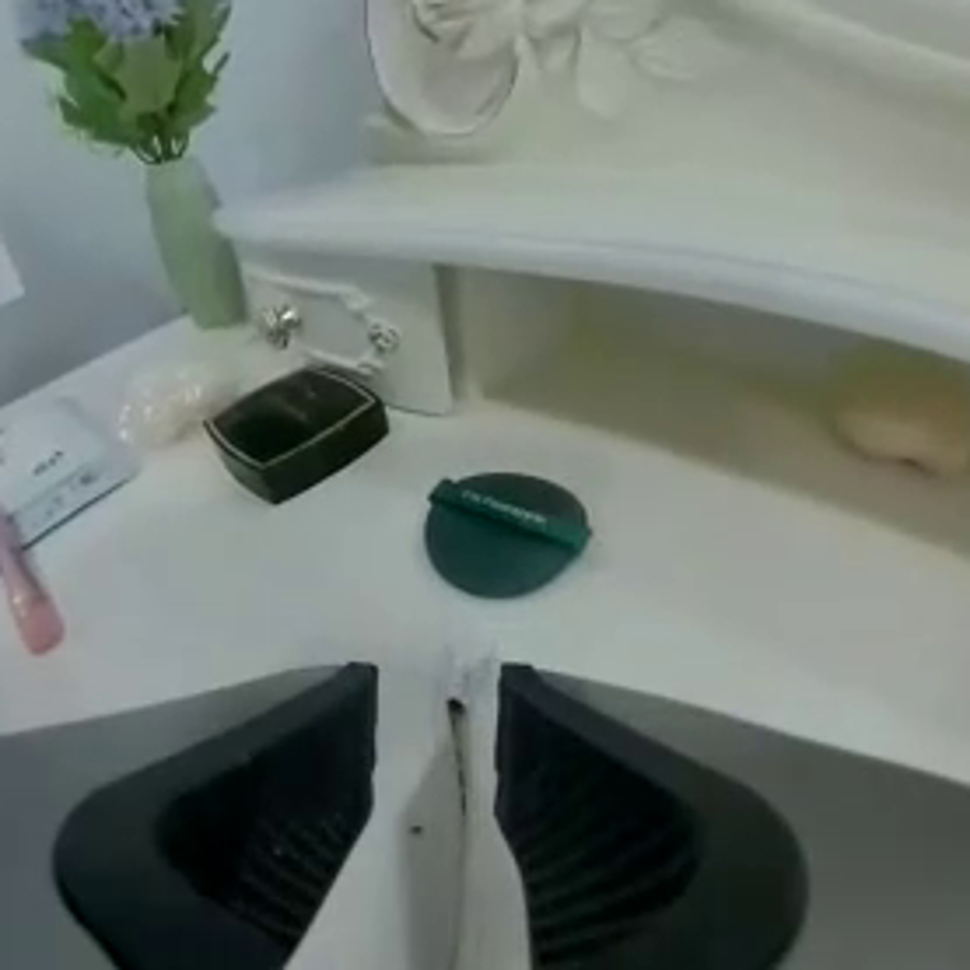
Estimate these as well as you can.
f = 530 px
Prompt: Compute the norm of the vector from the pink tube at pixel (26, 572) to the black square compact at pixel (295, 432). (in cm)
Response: About 12.7 cm.

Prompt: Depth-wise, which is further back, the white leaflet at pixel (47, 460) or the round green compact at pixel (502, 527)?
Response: The white leaflet.

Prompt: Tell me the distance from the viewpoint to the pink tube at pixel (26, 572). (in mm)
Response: About 175 mm.

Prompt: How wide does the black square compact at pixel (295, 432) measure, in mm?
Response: About 70 mm.

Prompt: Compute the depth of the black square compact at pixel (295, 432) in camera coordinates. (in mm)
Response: About 217 mm.

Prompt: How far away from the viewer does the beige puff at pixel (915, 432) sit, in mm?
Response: About 164 mm.

